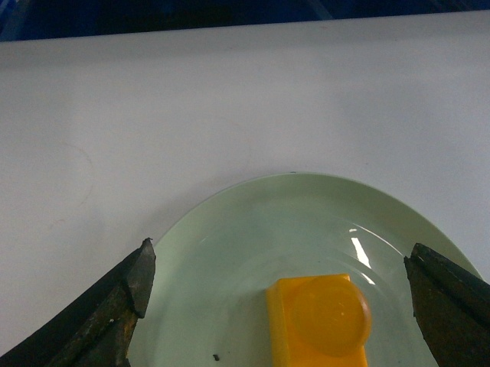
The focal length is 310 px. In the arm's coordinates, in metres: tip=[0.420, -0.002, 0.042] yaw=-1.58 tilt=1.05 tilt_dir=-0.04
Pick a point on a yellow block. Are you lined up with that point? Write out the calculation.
Yellow block: pixel (318, 321)
Where the gripper would land if lowered straight down: (264, 295)
Gap right in the picture ≈ 0.015 m
Gap up in the picture ≈ -0.017 m
Picture right, in the arm's axes = (cos(yaw), sin(yaw)) = (cos(-1.58), sin(-1.58)) = (-0.009, -1.000)
Picture up, in the arm's axes = (-sin(yaw), cos(yaw)) = (1.000, -0.009)
Move = gap right × picture right + gap up × picture up = 0.015 × (-0.009, -1.000) + (-0.017) × (1.000, -0.009) = (-0.017, -0.015) m
Goal = tip + move = (0.420, -0.002) + (-0.017, -0.015) = (0.403, -0.017) m
Length of the move = √((-0.017)² + (-0.015)²) = 0.023 m
Lined up (within 0.02 m)? 0.023 ≥ 0.02, so no
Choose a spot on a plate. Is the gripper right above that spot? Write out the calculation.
Plate: pixel (222, 245)
Where the gripper would land if lowered straight down: (264, 295)
Gap right in the picture ≈ -0.021 m
Gap up in the picture ≈ 0.027 m
Picture right, in the arm's axes = (cos(yaw), sin(yaw)) = (cos(-1.58), sin(-1.58)) = (-0.009, -1.000)
Picture up, in the arm's axes = (-sin(yaw), cos(yaw)) = (1.000, -0.009)
Move = gap right × picture right + gap up × picture up = -0.021 × (-0.009, -1.000) + 0.027 × (1.000, -0.009) = (0.027, 0.021) m
Goal = tip + move = (0.420, -0.002) + (0.027, 0.021) = (0.447, 0.019) m
Length of the move = √(0.027² + 0.021²) = 0.034 m
Lined up (within 0.02 m)? 0.034 ≥ 0.02, so no
